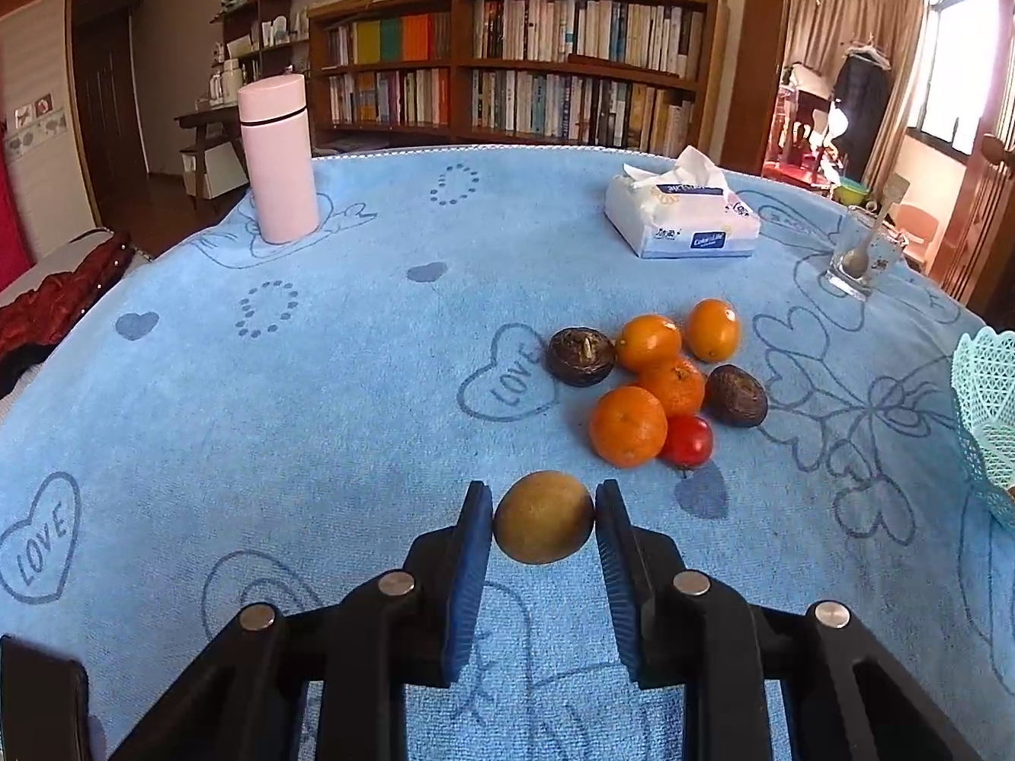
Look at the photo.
Toward the brown-green fruit seen at (545, 516): does the blue cloth seen at (257, 420) go closer to the camera or farther from the camera?
(A) farther
(B) closer
B
Horizontal position check: is the brown-green fruit seen at (545, 516) right or left of the blue cloth seen at (257, 420) in the image?
(A) right
(B) left
A
The tissue pack is where the blue cloth seen at (257, 420) has to end up. Which way does it move, left or right?
(A) left
(B) right
B
To get the tissue pack over to the blue cloth seen at (257, 420), would it have to move closer to the camera or farther from the camera?
(A) closer
(B) farther
A
Would carrying the brown-green fruit seen at (545, 516) to the brown fruit seen at (579, 351) move it farther from the camera or closer to the camera?
(A) farther
(B) closer
A
In the displayed image, does the tissue pack lie down or up relative to the brown-green fruit seen at (545, 516)?
(A) up
(B) down
A
which direction does the brown fruit seen at (579, 351) need to be dragged to reach the blue cloth seen at (257, 420), right or left?
(A) left
(B) right
A
